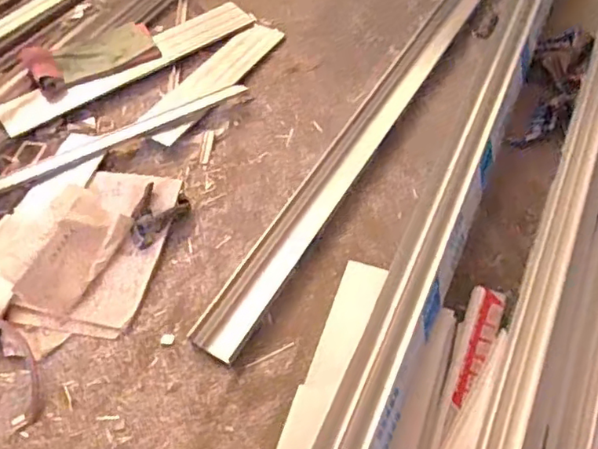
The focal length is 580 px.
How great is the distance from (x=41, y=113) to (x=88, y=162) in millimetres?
180

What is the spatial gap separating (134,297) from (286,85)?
49.8 centimetres

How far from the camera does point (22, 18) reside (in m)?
1.235

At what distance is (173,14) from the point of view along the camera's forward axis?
1.278 metres

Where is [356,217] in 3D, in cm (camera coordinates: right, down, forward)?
(9.3, -1.2, 93.9)

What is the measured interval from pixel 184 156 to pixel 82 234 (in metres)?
0.232

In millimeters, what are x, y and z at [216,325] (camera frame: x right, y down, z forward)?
(-120, 146, 843)

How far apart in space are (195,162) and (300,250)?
0.272 m

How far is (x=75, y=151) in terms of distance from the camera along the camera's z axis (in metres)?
1.035

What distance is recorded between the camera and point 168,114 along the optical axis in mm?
1078

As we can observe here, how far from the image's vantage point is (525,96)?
1.040 m

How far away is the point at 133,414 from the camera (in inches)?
30.75

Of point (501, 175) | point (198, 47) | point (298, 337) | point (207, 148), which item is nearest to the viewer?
point (298, 337)

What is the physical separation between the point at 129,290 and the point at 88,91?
1.520 ft

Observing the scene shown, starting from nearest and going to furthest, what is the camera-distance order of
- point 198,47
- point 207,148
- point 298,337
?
point 298,337 → point 207,148 → point 198,47

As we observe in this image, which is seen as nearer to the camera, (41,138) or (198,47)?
(41,138)

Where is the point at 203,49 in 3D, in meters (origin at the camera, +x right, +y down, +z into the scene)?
(-0.194, -0.356, 1.190)

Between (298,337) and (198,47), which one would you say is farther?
(198,47)

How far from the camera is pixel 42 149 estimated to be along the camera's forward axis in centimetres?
106.4

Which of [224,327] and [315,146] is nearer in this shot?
[224,327]

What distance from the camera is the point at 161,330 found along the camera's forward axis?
2.806 feet

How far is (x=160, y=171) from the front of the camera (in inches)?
40.48

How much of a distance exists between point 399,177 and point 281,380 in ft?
1.294
